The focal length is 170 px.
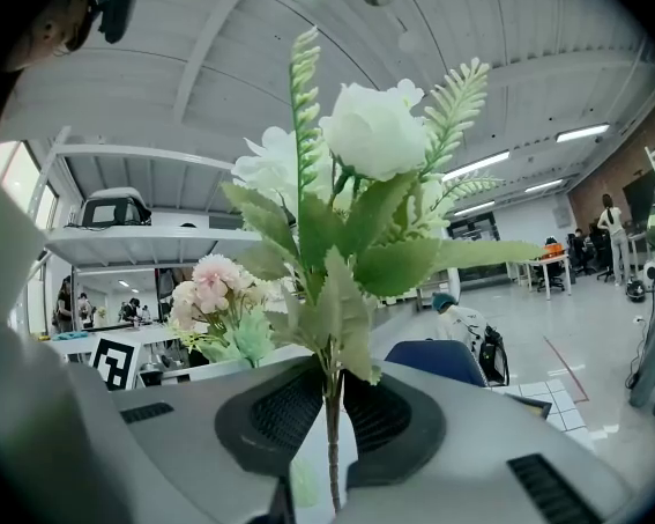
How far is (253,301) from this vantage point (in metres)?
0.235

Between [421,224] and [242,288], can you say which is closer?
[421,224]

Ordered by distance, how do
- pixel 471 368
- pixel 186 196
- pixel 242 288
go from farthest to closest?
pixel 186 196
pixel 471 368
pixel 242 288

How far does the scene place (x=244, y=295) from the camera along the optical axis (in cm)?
23.0

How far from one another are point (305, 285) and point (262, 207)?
50 mm

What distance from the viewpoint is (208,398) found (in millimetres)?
50

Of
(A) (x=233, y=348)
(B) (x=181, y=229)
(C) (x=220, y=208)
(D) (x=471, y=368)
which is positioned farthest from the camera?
(C) (x=220, y=208)

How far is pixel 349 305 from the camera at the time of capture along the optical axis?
7.8 centimetres

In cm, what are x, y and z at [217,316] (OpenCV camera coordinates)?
(-14.7, 7.1, 20.5)

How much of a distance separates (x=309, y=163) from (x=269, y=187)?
0.092 ft

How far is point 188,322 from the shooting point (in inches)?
7.89

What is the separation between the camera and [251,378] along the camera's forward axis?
0.070 meters

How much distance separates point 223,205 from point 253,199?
4.872 feet

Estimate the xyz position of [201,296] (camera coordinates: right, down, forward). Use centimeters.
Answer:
(-16.0, 4.3, 19.2)

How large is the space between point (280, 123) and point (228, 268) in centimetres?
214.9

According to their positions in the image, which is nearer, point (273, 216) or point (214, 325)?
point (273, 216)

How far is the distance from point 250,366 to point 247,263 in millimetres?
160

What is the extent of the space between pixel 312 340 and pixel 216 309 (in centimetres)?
17.7

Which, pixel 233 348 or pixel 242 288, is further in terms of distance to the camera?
pixel 242 288

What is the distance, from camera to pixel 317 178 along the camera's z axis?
3.69 inches

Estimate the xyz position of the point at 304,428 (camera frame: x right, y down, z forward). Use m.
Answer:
(-0.015, 0.101, 0.080)

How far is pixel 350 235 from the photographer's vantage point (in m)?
0.093

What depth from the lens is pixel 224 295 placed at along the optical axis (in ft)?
0.694
